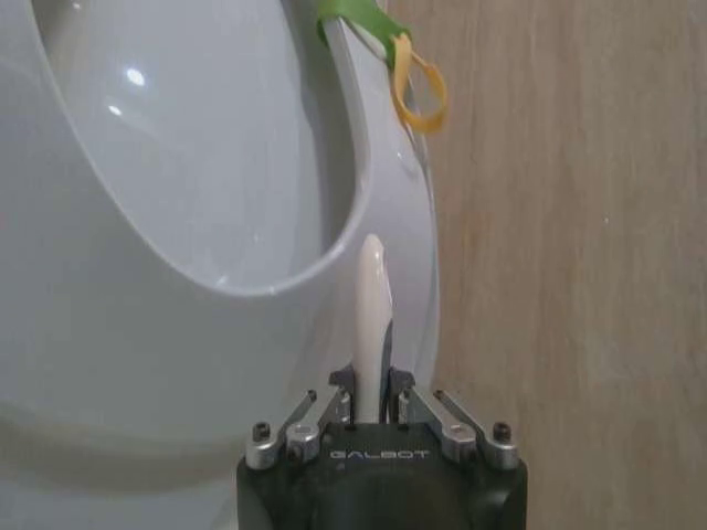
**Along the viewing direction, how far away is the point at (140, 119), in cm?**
That's 23.1 cm.

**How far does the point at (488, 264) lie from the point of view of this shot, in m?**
The point at (488, 264) sits about 0.578 m away.

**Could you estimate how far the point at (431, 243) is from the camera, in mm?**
Its depth is about 318 mm.

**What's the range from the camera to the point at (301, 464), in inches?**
The point at (301, 464) sits about 4.6 in away.

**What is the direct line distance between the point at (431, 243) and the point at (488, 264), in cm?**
Roughly 29.9 cm in a straight line.

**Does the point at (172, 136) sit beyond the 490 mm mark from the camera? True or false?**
False

